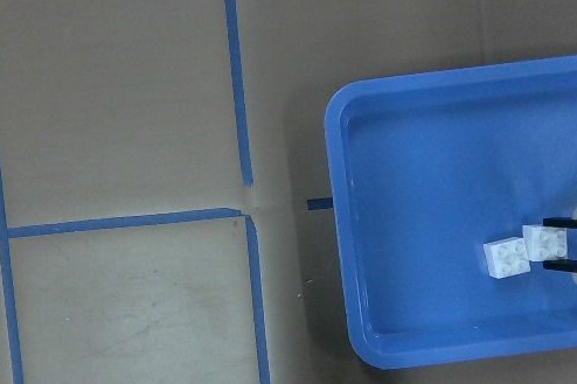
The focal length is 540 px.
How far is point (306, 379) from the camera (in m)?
0.53
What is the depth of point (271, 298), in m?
0.53
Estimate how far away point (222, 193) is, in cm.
52.6
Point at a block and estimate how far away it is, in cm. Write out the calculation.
Location: (507, 253)
Opposite edges: (487, 262), (526, 253)
Span in pixels = sqrt((526 - 487)^2 + (262 - 253)^2) = 40 px
Real span: about 3.7 cm
Distance from the camera = focal length * real span / span in pixels = 540 * 3.7 / 40 = 50.0 cm
